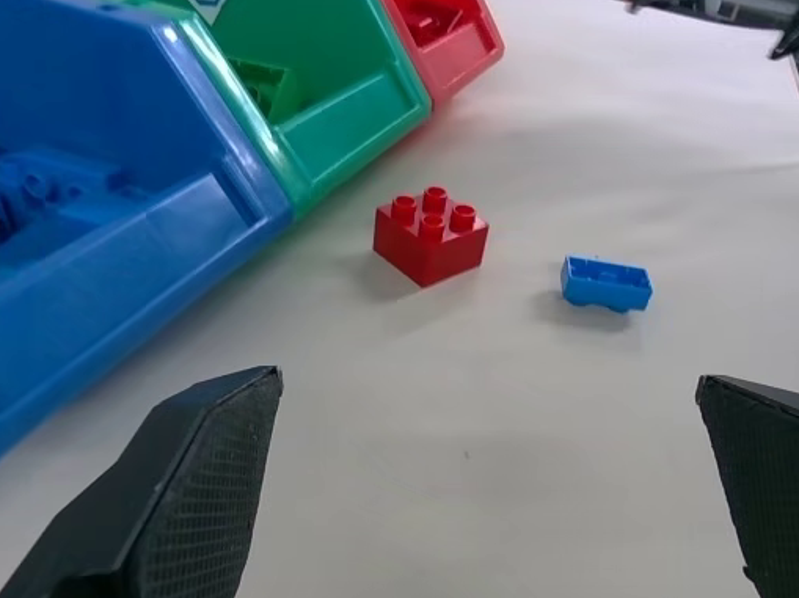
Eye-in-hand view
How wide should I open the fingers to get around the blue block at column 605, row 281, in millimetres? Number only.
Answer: 16
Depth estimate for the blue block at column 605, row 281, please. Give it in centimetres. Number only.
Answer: 22.5
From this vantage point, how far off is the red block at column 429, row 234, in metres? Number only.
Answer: 0.216
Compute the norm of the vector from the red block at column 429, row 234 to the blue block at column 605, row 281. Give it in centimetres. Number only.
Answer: 6.6
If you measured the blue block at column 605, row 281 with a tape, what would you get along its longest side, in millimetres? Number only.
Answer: 33
